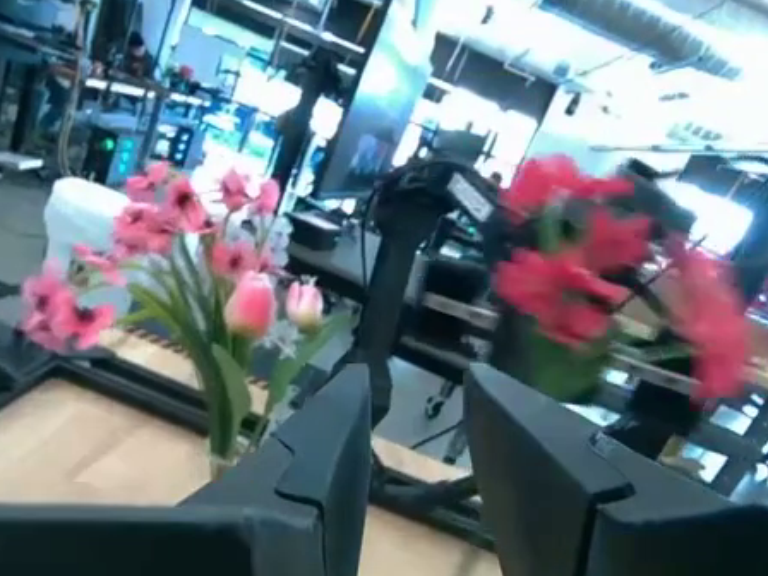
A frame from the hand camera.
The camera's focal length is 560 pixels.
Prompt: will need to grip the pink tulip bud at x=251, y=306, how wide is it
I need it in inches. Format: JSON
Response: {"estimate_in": 1.2}

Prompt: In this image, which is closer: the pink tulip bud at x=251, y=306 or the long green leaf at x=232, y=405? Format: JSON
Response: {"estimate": "pink tulip bud"}

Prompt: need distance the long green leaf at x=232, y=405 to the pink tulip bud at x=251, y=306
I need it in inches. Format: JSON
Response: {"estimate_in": 4.0}

